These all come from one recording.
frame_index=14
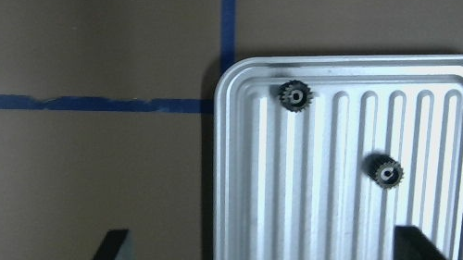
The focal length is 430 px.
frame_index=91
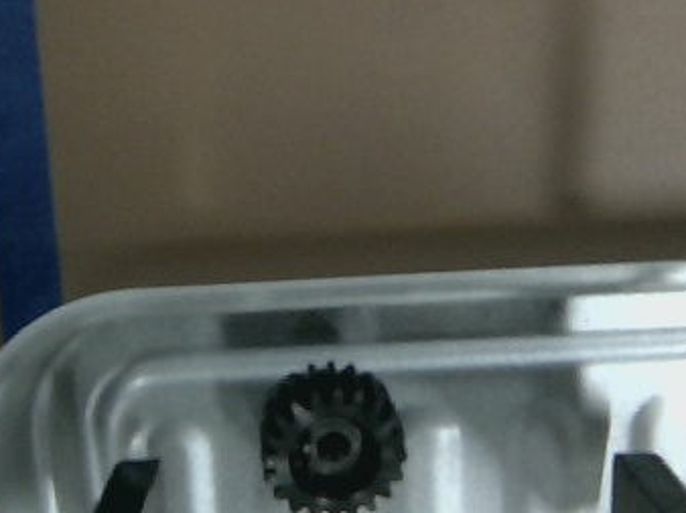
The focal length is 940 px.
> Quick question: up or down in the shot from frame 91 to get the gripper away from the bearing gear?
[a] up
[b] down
b
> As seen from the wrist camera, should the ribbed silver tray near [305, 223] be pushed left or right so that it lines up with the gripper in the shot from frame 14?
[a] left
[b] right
a
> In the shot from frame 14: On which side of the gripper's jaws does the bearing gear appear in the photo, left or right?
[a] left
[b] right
b
